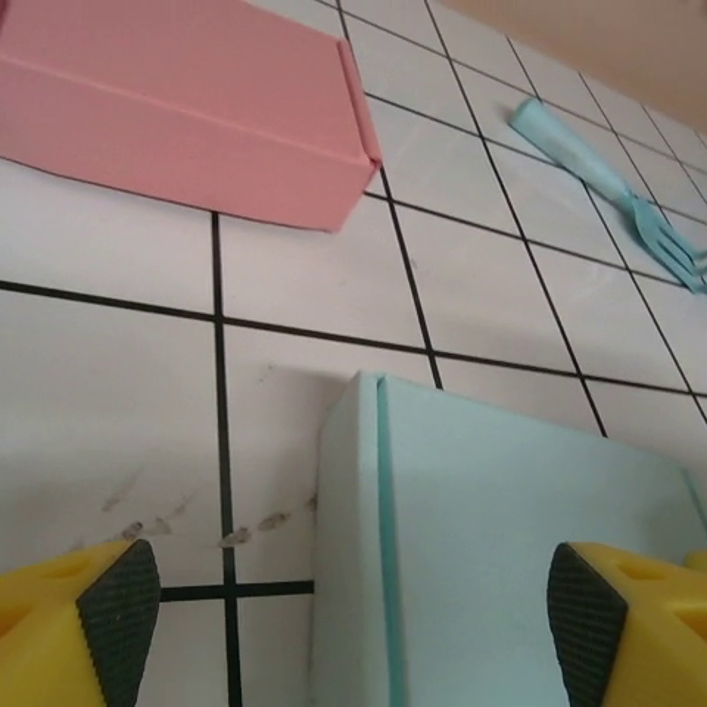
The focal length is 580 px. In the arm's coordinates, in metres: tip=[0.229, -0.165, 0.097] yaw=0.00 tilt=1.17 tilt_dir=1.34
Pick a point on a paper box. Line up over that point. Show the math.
Paper box: pixel (451, 497)
Spot straight below the gripper: (195, 662)
Offset right in the image ≈ 0.060 m
Offset up in the image ≈ 0.044 m
Image right, in the arm's axes = (cos(yaw), sin(yaw)) = (cos(0.00), sin(0.00)) = (1.000, 0.000)
Image up, in the arm's axes = (-sin(yaw), cos(yaw)) = (0.000, 1.000)
Move = offset right × image right + offset up × image up = 0.060 × (1.000, 0.000) + 0.044 × (0.000, 1.000) = (0.060, 0.044) m
Goal = tip + move = (0.229, -0.165) + (0.060, 0.044) = (0.289, -0.121) m
Length of the move = √(0.060² + 0.044²) = 0.074 m
Lined up to begin with (within 0.02 m)? 0.074 ≥ 0.02, so no
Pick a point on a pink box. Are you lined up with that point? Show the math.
Pink box: pixel (224, 106)
Spot straight below the gripper: (195, 662)
Offset right in the image ≈ -0.032 m (measured parallel to the ground, though from here the point appears right of the landing spot)
Offset up in the image ≈ 0.185 m
Image right, in the arm's axes = (cos(yaw), sin(yaw)) = (cos(0.00), sin(0.00)) = (1.000, 0.000)
Image up, in the arm's axes = (-sin(yaw), cos(yaw)) = (0.000, 1.000)
Move = offset right × image right + offset up × image up = -0.032 × (1.000, 0.000) + 0.185 × (0.000, 1.000) = (-0.032, 0.185) m
Goal = tip + move = (0.229, -0.165) + (-0.032, 0.185) = (0.197, 0.020) m
Length of the move = √((-0.032)² + 0.185²) = 0.188 m
Lined up (within 0.02 m)? 0.188 ≥ 0.02, so no
